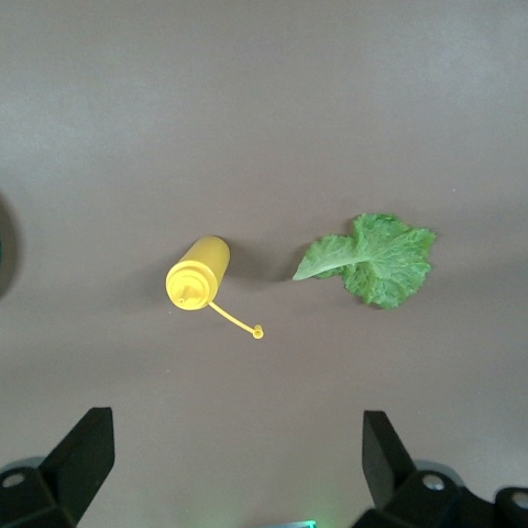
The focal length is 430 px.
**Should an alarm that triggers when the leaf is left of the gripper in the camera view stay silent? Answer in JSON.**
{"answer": "yes"}

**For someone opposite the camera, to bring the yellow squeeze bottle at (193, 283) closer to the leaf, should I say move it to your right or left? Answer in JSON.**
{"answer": "left"}

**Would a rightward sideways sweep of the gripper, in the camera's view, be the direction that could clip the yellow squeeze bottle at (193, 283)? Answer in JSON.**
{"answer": "no"}

